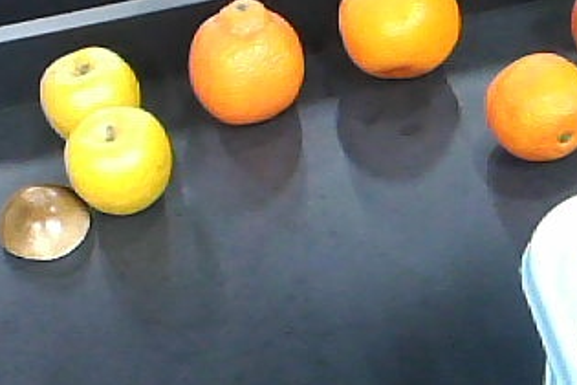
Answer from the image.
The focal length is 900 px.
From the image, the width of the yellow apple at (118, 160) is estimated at 7.9 centimeters.
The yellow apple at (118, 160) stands 6.4 centimeters high.
